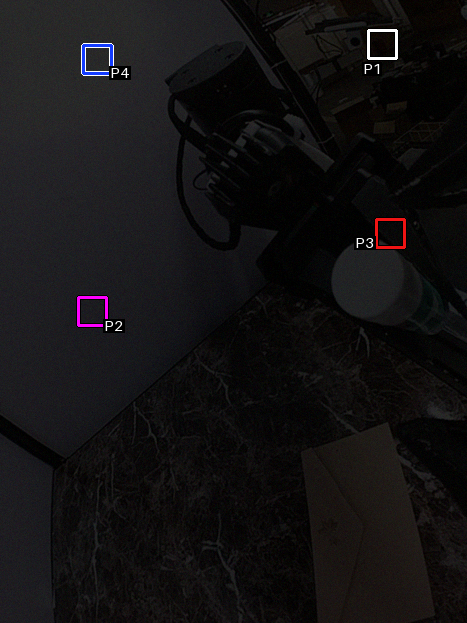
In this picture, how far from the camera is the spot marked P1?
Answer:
132.7 inches.
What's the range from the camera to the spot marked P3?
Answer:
5.5 inches.
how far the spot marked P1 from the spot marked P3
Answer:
217.7 inches.
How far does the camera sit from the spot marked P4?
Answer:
17.9 inches.
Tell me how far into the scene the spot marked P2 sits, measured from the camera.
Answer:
25.9 inches.
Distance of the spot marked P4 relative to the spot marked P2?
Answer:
20.2 inches.
